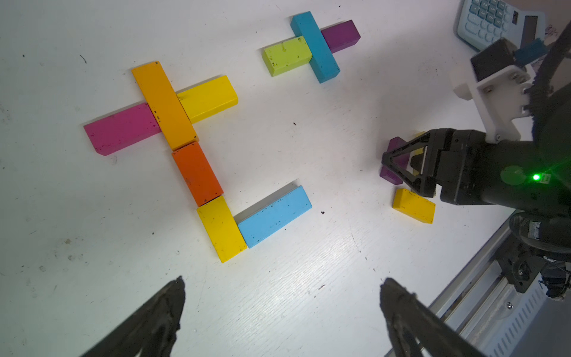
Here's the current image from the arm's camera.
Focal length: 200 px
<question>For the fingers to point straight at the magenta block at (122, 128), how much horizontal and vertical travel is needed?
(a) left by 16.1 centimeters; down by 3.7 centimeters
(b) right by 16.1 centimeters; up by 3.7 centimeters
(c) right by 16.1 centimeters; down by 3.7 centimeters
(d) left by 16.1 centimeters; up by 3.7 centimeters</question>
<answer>(d) left by 16.1 centimeters; up by 3.7 centimeters</answer>
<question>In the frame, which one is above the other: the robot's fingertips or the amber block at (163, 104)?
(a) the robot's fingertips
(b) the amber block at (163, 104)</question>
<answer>(b) the amber block at (163, 104)</answer>
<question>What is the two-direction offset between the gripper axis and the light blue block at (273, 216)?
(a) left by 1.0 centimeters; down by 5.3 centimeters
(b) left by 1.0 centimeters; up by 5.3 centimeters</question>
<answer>(a) left by 1.0 centimeters; down by 5.3 centimeters</answer>
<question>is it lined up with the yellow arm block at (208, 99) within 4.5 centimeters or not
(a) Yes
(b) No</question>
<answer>(b) No</answer>
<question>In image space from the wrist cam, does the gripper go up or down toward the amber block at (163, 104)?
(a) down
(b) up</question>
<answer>(b) up</answer>
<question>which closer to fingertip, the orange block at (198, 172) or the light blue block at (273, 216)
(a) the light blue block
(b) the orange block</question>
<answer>(a) the light blue block</answer>
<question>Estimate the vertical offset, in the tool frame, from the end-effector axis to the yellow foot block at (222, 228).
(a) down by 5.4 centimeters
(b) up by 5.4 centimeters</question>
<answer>(a) down by 5.4 centimeters</answer>
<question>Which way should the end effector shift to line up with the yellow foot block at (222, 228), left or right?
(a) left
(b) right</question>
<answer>(a) left</answer>
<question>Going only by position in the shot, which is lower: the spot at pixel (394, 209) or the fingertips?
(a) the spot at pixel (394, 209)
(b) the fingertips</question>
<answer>(b) the fingertips</answer>
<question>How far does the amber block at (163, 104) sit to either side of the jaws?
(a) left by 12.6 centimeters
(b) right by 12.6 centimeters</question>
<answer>(a) left by 12.6 centimeters</answer>
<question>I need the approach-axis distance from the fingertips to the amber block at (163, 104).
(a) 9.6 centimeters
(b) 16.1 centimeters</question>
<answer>(b) 16.1 centimeters</answer>
